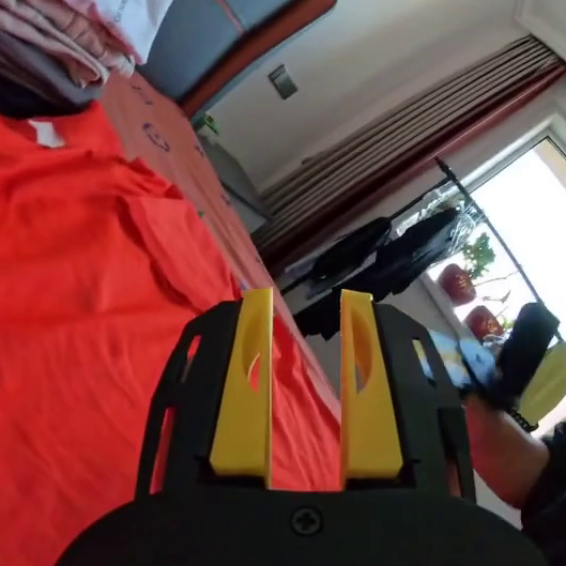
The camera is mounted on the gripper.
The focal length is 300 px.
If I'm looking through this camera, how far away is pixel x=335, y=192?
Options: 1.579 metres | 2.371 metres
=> 1.579 metres
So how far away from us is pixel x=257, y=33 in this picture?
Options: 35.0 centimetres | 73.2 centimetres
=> 73.2 centimetres
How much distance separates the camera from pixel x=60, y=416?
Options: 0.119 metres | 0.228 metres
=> 0.119 metres
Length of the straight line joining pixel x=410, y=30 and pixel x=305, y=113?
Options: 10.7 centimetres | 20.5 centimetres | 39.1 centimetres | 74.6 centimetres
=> 74.6 centimetres
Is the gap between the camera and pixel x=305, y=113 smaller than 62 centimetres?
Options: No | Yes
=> No
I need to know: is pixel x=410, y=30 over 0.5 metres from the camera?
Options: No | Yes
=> Yes
